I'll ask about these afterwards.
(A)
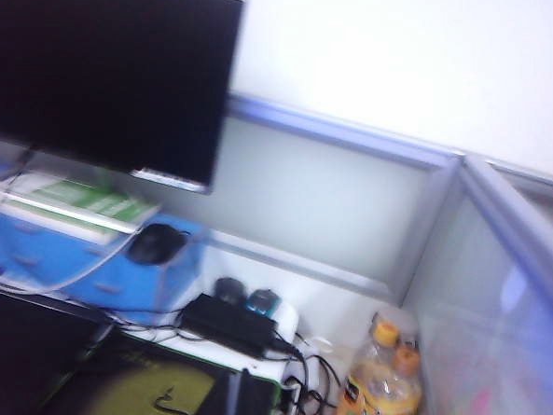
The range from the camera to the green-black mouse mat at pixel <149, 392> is fifty-eight centimetres.
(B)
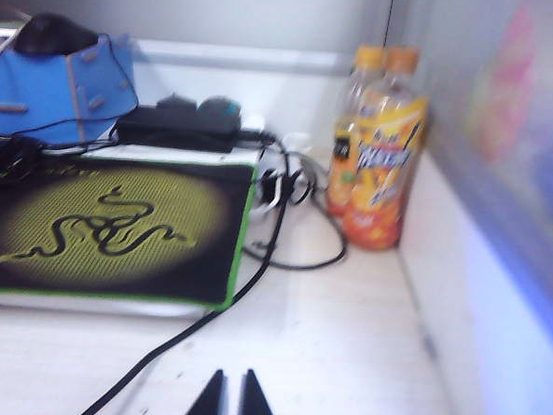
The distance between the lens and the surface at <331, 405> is thirty-two centimetres.
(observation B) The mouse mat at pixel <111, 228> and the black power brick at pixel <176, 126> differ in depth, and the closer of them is the mouse mat.
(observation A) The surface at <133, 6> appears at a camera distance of sixty-four centimetres.
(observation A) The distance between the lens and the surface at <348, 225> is eighty-two centimetres.
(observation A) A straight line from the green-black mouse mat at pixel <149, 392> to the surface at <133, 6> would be fifty-six centimetres long.
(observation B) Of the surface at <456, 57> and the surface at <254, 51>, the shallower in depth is the surface at <456, 57>.
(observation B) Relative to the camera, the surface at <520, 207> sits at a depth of twenty-seven centimetres.
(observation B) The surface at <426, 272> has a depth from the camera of forty-one centimetres.
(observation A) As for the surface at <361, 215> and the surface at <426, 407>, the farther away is the surface at <361, 215>.
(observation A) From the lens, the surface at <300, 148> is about seventy-nine centimetres away.
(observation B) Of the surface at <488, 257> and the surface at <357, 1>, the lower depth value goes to the surface at <488, 257>.
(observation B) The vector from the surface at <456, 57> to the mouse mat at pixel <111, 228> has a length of thirty-six centimetres.
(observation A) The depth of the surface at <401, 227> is eighty-one centimetres.
